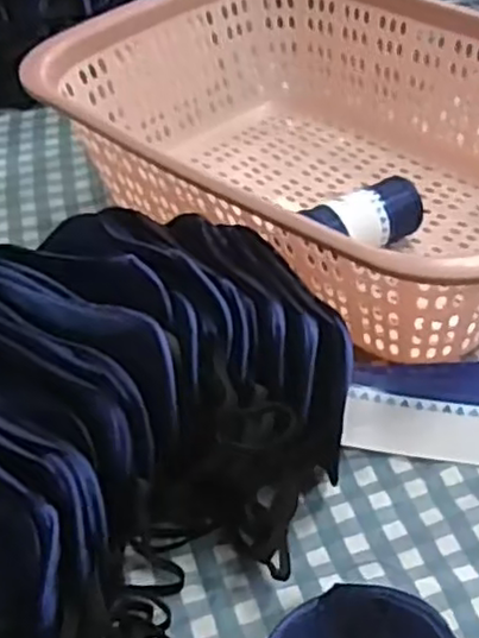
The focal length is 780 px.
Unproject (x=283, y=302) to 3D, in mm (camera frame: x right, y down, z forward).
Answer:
(22, -7, 381)

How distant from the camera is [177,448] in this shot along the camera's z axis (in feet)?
1.136

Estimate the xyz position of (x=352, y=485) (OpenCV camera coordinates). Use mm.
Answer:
(59, 87, 397)

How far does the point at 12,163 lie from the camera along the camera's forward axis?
2.190 feet

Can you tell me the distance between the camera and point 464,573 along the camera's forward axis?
34.9 cm

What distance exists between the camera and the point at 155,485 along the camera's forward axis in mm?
347

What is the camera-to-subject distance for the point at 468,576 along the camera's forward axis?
347 mm

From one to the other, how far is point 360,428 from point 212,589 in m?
0.113

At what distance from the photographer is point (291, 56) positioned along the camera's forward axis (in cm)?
67.4

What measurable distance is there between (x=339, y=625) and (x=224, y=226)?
0.236 metres

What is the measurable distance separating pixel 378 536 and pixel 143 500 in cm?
11.6

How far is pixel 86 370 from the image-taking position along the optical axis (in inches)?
14.56

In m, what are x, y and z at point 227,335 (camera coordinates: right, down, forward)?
(-0.004, 0.009, 0.368)

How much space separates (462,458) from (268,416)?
0.381 ft

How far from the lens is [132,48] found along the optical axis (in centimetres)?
60.2

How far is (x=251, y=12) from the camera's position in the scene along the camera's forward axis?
2.146 ft
